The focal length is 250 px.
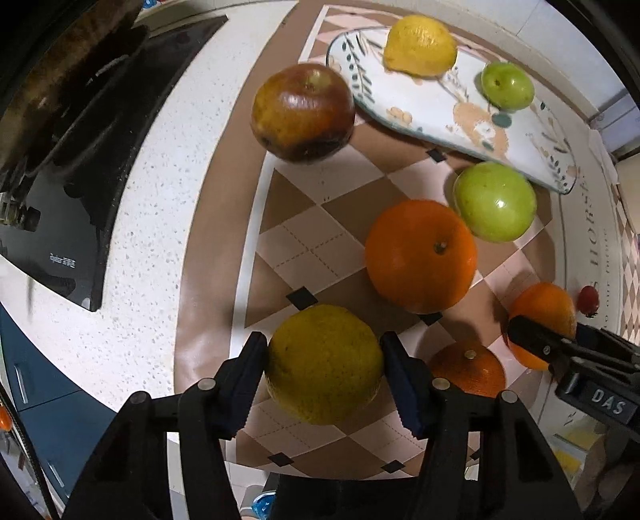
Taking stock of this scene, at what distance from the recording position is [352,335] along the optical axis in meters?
0.10

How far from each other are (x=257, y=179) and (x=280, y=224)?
3.7 cm

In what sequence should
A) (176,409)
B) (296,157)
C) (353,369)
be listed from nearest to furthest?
(176,409), (353,369), (296,157)

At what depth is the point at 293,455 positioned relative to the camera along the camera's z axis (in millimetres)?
136

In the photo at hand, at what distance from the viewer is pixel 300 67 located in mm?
104

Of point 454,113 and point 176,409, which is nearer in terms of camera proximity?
point 176,409

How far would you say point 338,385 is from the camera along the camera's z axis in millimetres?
88

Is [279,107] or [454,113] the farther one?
[454,113]

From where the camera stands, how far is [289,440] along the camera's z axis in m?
0.14

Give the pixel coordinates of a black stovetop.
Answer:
(100, 168)

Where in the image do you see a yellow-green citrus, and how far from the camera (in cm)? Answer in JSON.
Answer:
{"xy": [323, 362], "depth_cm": 9.0}

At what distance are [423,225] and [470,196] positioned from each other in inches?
1.65

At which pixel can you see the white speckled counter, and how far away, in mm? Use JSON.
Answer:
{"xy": [159, 239], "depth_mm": 148}

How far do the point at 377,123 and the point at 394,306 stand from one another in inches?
5.20

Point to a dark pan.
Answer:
(60, 72)

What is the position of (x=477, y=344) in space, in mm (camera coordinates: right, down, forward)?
(85, 40, 110)

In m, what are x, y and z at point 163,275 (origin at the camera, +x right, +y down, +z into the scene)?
(-0.110, 0.003, 0.146)

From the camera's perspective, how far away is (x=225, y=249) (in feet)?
0.48

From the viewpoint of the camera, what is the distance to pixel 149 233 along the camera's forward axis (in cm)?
14.8

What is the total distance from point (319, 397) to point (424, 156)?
168 millimetres

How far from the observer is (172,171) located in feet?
0.50
